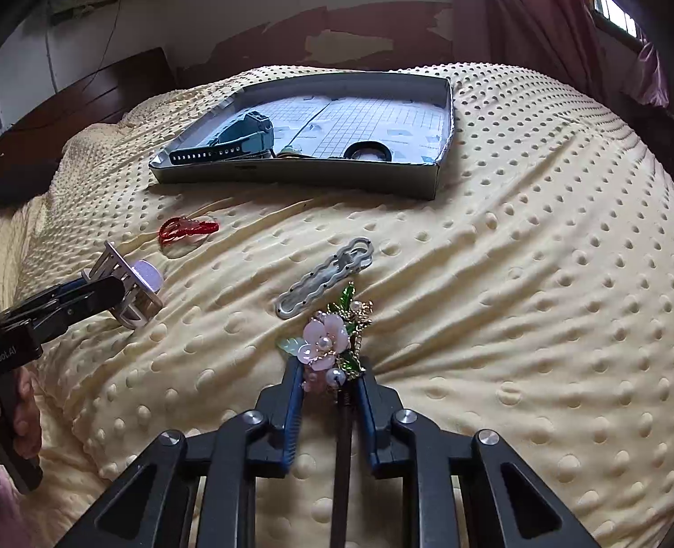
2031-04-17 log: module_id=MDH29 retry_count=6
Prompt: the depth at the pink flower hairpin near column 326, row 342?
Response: 0.109 metres.

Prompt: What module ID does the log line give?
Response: The module ID is MDH29.

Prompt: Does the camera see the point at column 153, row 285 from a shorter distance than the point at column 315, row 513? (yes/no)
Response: No.

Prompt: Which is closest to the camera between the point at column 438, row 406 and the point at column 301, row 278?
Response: The point at column 438, row 406.

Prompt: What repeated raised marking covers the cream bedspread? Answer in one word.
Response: Dots

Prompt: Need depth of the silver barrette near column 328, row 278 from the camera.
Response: 0.134 metres.

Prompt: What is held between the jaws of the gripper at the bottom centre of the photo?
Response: A hairpin with a pink flower

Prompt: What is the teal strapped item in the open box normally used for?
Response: Telling the time on a wrist

